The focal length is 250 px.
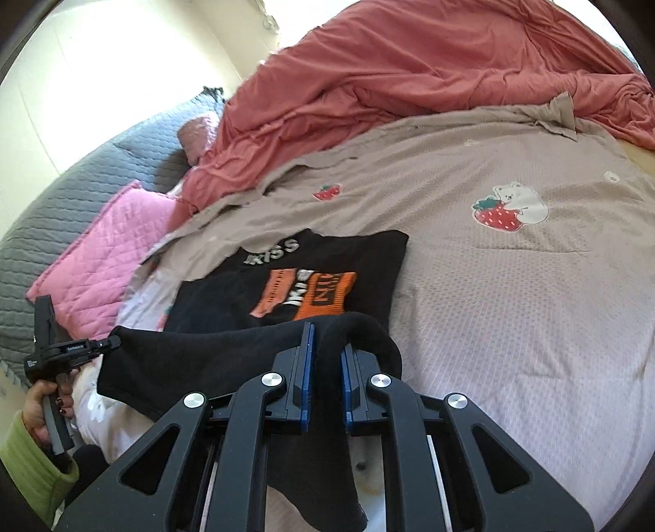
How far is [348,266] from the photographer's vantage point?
266 millimetres

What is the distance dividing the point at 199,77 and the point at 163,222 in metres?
1.83

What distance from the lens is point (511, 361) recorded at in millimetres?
134

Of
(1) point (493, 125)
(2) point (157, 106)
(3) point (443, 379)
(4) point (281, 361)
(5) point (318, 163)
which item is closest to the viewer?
(4) point (281, 361)

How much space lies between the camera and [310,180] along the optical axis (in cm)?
51.2

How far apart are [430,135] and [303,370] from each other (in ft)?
1.52

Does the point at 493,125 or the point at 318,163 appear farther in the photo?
the point at 318,163

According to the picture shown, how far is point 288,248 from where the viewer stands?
35.8 cm

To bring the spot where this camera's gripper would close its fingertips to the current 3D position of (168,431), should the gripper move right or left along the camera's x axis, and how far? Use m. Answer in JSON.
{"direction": "left", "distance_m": 0.045}

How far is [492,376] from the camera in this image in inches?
5.31

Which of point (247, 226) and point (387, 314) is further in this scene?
point (247, 226)

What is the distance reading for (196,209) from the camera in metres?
0.81

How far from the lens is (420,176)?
34.7 cm

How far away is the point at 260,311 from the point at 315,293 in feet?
0.24

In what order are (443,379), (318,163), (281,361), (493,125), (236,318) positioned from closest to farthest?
(281,361) → (443,379) → (236,318) → (493,125) → (318,163)

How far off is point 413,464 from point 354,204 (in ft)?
1.20

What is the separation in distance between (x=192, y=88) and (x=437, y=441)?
235.6 cm

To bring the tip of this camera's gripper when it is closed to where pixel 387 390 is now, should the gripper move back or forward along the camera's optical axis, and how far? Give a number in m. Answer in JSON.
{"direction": "back", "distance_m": 0.058}

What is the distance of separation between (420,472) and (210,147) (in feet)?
3.47

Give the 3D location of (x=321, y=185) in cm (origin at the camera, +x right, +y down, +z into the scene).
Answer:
(-0.7, -16.2, 47.2)

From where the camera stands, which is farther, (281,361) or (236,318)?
(236,318)

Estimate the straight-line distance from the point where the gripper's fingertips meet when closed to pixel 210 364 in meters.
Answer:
0.12

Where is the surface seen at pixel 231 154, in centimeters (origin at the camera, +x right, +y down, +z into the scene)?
(-26.5, -32.1, 61.9)

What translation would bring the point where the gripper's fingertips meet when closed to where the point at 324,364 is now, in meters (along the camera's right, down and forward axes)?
(-0.001, 0.004, -0.029)

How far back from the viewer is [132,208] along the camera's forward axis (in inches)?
28.55

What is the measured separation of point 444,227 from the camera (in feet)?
0.85

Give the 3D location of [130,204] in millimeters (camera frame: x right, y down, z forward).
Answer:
(-751, -248, 730)
